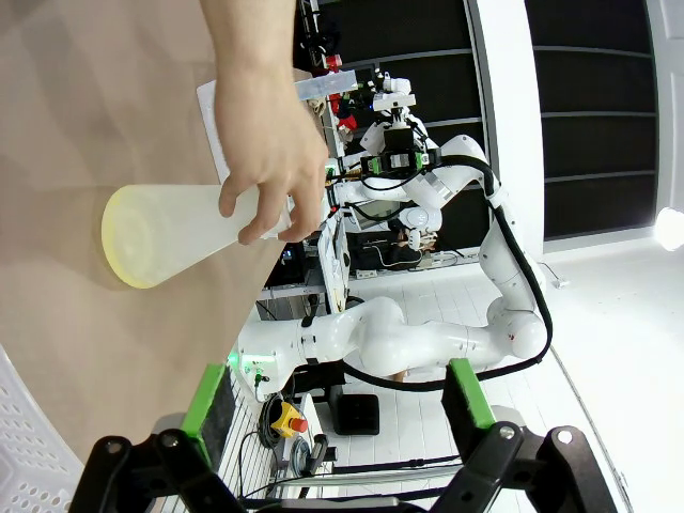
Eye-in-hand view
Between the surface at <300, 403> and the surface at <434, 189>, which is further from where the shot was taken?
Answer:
the surface at <300, 403>
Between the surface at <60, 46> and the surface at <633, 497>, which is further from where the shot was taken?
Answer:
the surface at <633, 497>
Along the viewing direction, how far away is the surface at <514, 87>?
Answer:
roughly 3.81 m
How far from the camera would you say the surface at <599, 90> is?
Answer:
roughly 3.73 m
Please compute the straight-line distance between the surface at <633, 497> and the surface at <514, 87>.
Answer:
roughly 4.17 m
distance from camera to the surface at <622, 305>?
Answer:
roughly 3.41 m
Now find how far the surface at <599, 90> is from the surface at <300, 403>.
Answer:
roughly 4.97 m
